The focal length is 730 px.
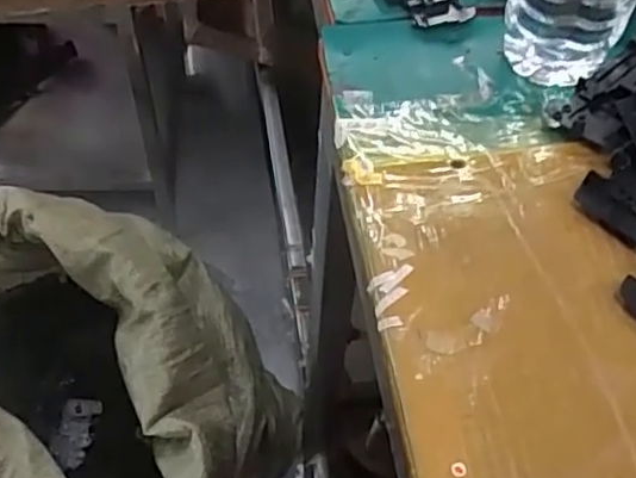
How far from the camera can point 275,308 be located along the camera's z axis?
4.105 ft

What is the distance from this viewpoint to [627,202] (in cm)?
37.5

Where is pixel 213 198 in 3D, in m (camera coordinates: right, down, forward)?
(-0.198, -0.074, 1.398)

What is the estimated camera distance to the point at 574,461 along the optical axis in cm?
30.5

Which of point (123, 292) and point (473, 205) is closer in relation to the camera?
point (473, 205)

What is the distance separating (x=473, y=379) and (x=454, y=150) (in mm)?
138

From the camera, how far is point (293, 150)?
4.510ft

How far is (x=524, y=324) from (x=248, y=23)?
100.2 cm

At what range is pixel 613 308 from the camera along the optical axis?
1.140 ft

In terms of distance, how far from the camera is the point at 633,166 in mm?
388

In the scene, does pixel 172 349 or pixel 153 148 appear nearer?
pixel 172 349

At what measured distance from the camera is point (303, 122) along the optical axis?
1.344 m

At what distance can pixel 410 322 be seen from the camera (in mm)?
344

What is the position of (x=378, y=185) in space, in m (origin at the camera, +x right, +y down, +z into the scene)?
(0.032, -0.027, 0.392)

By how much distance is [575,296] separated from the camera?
35.0 centimetres

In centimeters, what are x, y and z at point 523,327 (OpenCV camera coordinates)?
(9.5, 4.2, 34.0)

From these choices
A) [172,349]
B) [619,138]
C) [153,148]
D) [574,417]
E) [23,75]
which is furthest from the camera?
[153,148]

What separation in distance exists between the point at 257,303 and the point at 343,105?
86.8cm

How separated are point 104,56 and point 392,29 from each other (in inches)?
40.47

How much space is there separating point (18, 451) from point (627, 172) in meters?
0.506

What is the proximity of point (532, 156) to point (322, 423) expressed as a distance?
58.3cm

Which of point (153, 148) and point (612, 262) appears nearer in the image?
point (612, 262)

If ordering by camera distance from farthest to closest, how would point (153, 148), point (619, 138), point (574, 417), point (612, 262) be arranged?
point (153, 148), point (619, 138), point (612, 262), point (574, 417)
